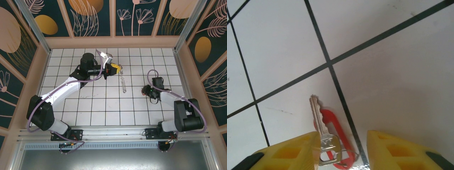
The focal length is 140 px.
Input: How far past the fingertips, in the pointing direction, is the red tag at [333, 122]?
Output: 1.7 centimetres
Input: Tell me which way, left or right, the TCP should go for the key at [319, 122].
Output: Left
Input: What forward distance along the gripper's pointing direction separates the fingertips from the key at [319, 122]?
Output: 2.1 centimetres
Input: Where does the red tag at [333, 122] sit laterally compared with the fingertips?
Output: 0.7 centimetres to the left
